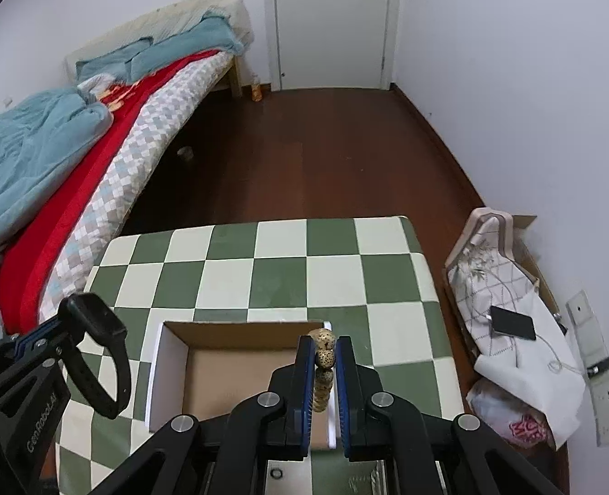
(1) how far is it the checked table at (281, 264) to the dark wood floor at (317, 155)
Solution: 108.3 cm
(2) Depth reading at the checked table at (281, 264)?
Solution: 39.6 cm
(3) Find the real distance, not the image one, between the surface at (340, 175) and the box at (167, 373).
Solution: 113.5 cm
(4) Please tell me the depth of the dark wood floor at (317, 155) as seen from the camera.
Solution: 135.8 cm
(5) Which object, the surface at (494, 209) or the box at (167, 373), has more distance to the camera?
Solution: the surface at (494, 209)
(6) What depth does the camera see the surface at (443, 367) at?
Solution: 28.8 cm
(7) Which object lies further away from the lens, the surface at (553, 328) or the surface at (431, 223)?
Solution: the surface at (431, 223)
